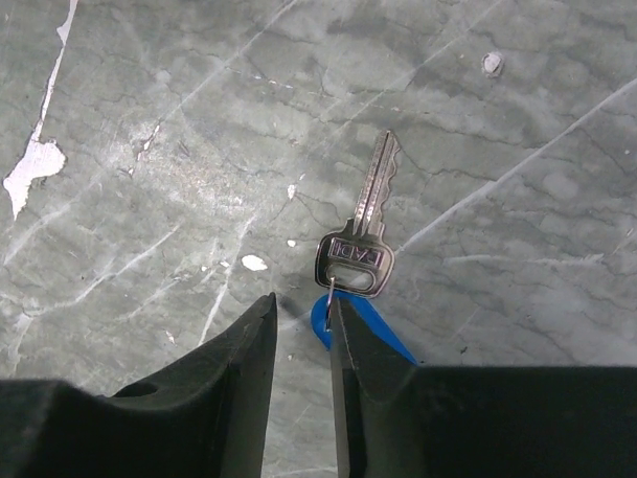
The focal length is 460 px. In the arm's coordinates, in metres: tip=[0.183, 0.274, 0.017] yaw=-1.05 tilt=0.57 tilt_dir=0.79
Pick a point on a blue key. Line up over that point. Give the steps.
Blue key: at (318, 311)
Spot straight below the gripper: (309, 296)
Offset right in the image ≈ 0.003 m
Offset up in the image ≈ -0.005 m
Image right, in the arm's axes = (cos(yaw), sin(yaw)) = (cos(-1.05), sin(-1.05)) = (0.498, -0.867)
Image up, in the arm's axes = (-sin(yaw), cos(yaw)) = (0.867, 0.498)
Move = offset right * image right + offset up * image up = 0.003 * (0.498, -0.867) + (-0.005) * (0.867, 0.498) = (-0.003, -0.005) m
New position = tip + move = (0.183, 0.274) + (-0.003, -0.005) = (0.180, 0.269) m
Distance to move = sqrt((-0.003)^2 + (-0.005)^2) = 0.006 m
Lined up before the move (within 0.02 m)? 0.006 < 0.02, so yes
